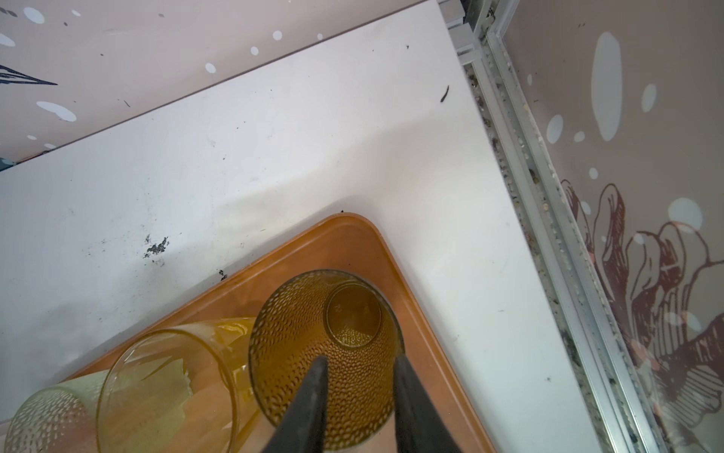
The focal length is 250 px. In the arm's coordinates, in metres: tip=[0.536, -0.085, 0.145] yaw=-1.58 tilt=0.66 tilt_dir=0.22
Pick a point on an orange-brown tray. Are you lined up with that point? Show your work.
Orange-brown tray: at (343, 244)
Spot straight below the gripper: (383, 312)
Gap right in the picture ≈ -0.035 m
Gap up in the picture ≈ 0.055 m
Picture right, in the arm's axes = (cos(yaw), sin(yaw)) = (cos(-1.58), sin(-1.58)) = (-0.009, -1.000)
Picture up, in the arm's axes = (-sin(yaw), cos(yaw)) = (1.000, -0.009)
Move = gap right × picture right + gap up × picture up = -0.035 × (-0.009, -1.000) + 0.055 × (1.000, -0.009) = (0.055, 0.035) m
Target = tip + move = (0.536, -0.085) + (0.055, 0.035) = (0.591, -0.050) m
Length of the move = √(0.055² + 0.035²) = 0.065 m
Lined up (within 0.02 m)? 0.065 ≥ 0.02, so no
